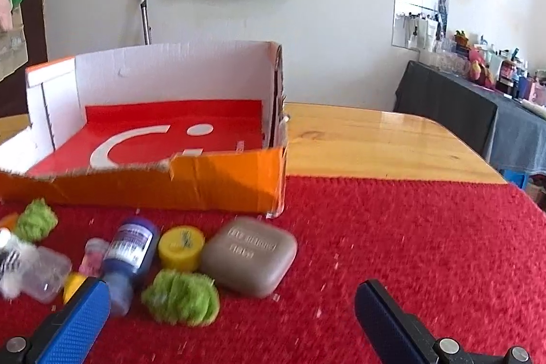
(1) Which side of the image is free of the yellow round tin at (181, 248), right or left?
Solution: right
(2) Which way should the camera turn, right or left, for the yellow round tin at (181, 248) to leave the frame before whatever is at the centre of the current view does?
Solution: right
